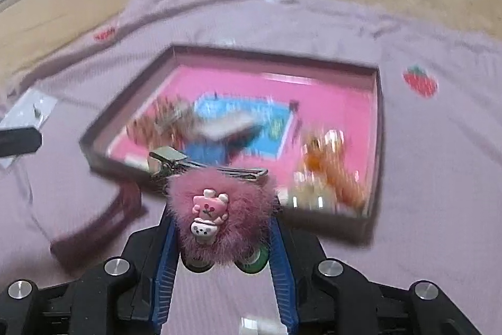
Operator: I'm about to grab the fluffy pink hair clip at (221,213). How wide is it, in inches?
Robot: around 1.2 in
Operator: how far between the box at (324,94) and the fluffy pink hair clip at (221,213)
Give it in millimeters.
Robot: around 343 mm
